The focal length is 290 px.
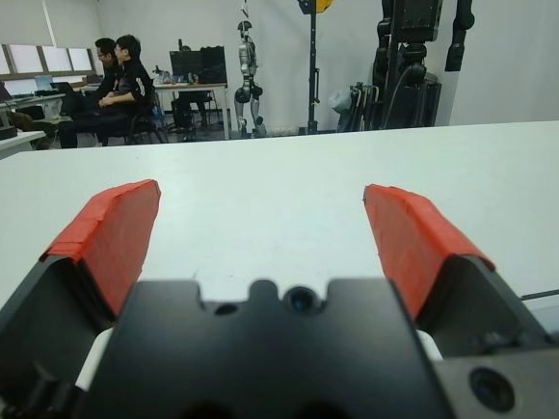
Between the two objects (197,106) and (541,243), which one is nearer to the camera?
(541,243)

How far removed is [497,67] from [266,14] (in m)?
1.871

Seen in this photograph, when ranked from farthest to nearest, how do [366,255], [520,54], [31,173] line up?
[520,54]
[31,173]
[366,255]

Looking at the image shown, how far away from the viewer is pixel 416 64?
128.7 cm

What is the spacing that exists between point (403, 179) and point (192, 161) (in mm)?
370

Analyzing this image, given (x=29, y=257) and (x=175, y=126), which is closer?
(x=29, y=257)

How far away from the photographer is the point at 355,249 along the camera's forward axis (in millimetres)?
260

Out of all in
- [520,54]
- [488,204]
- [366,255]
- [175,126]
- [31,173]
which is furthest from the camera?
[175,126]

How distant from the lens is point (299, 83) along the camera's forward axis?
8.727 ft

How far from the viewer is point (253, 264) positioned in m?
0.242

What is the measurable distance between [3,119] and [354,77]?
2.805 metres

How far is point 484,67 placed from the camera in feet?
7.644

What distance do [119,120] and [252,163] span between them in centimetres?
239.3

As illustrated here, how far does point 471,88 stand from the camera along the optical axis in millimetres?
2406

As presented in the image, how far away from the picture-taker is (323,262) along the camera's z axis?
0.242m

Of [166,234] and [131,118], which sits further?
[131,118]

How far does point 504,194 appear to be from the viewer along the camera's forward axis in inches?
14.55

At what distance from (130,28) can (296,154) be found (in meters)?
4.285

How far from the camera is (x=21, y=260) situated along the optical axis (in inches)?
9.84

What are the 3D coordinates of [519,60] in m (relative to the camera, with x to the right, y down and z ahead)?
(1.788, -1.111, 2.233)

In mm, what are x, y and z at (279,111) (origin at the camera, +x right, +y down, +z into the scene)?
(-7, -934, 2784)

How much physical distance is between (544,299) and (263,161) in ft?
1.397

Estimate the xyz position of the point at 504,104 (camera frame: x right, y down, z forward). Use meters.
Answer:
(1.760, -0.822, 2.366)
